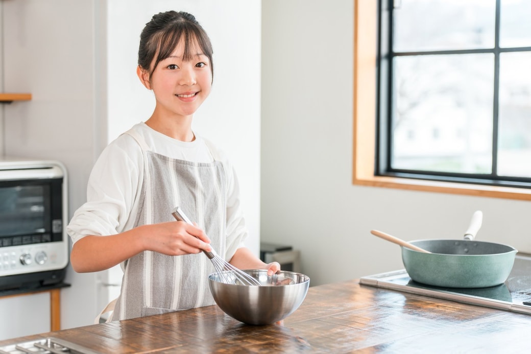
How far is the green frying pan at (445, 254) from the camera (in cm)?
155.9
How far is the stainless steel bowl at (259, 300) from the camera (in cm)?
120.2
